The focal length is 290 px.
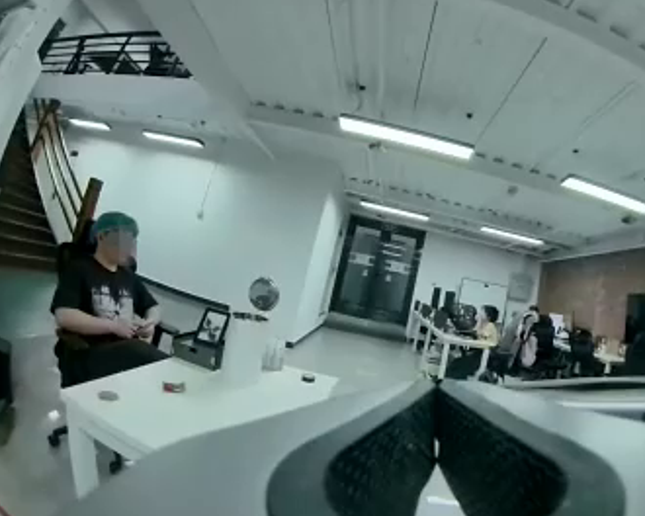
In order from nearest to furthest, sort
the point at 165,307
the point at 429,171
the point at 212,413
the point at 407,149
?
the point at 212,413, the point at 407,149, the point at 429,171, the point at 165,307

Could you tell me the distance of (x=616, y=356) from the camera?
2.66 meters

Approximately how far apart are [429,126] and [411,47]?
1046mm

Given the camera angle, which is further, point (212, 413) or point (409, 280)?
point (409, 280)

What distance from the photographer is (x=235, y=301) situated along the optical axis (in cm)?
465.4

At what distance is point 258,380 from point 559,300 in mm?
5289

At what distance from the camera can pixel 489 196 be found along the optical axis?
12.806 ft

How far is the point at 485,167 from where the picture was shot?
2872mm

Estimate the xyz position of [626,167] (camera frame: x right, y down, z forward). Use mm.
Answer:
(2993, -948, 1839)

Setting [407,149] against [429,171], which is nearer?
[407,149]

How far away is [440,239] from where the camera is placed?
4632mm

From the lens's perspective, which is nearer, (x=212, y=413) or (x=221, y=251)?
(x=212, y=413)

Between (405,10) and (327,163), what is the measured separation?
3.07m

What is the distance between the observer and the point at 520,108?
1.89 metres

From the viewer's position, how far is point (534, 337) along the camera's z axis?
309.7cm

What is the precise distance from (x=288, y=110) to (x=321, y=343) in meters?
3.51

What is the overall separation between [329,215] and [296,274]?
1.04m

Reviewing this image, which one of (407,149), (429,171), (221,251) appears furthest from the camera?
(221,251)

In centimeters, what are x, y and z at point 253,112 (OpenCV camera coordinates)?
(-90.3, -169.1, 346.0)

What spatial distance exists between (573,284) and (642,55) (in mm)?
4526

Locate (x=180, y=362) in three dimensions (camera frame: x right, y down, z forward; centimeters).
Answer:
(-54.7, 38.4, 113.2)

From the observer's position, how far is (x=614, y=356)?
265.3cm

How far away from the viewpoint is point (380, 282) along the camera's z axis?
4.98m
